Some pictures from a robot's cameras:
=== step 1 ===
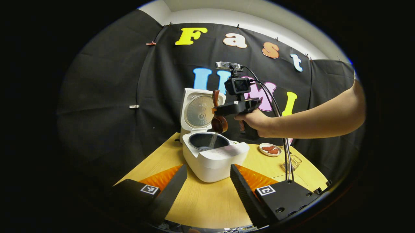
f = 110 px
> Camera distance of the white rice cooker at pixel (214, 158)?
Approx. 31.4 cm.
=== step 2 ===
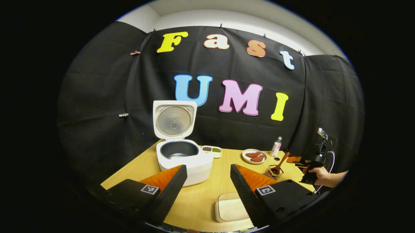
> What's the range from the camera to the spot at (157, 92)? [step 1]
Approx. 84.2 cm.
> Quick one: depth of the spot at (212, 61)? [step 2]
Approx. 77.3 cm.
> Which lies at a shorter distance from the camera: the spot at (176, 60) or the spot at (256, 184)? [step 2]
The spot at (256, 184).
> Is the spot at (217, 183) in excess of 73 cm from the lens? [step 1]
No.
